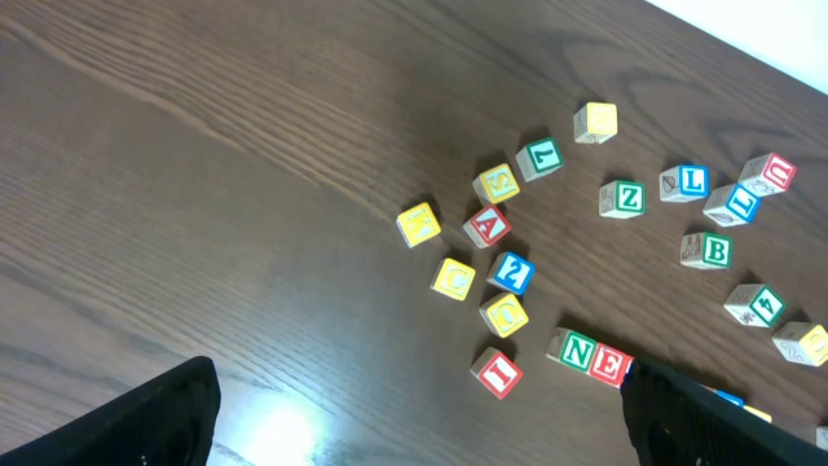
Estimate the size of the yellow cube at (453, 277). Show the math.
Actual size ≈ 3.1 cm
Edges: (446, 295), (460, 263)
Size in pixels = √((460 − 446)² + (295 − 263)²) = 35 px
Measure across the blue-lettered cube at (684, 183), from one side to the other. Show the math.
Actual size ≈ 3.5 cm
Edges: (684, 166), (684, 202)
Size in pixels = 202 − 166 = 36 px
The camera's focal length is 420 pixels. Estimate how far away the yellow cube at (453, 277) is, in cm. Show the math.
Distance from the camera = focal length × actual size ÷ size in pixels = 420 × 3.1 ÷ 35 = 37.2 cm
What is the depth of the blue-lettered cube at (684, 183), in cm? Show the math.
Distance from the camera = focal length × actual size ÷ size in pixels = 420 × 3.5 ÷ 36 = 40.8 cm
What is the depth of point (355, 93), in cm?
41.8
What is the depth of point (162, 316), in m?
0.37
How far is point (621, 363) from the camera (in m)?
0.38
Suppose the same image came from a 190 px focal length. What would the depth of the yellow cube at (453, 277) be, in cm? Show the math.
Distance from the camera = focal length × actual size ÷ size in pixels = 190 × 3.1 ÷ 35 = 16.8 cm
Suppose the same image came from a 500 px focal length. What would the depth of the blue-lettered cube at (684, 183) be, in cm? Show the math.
Distance from the camera = focal length × actual size ÷ size in pixels = 500 × 3.5 ÷ 36 = 48.6 cm
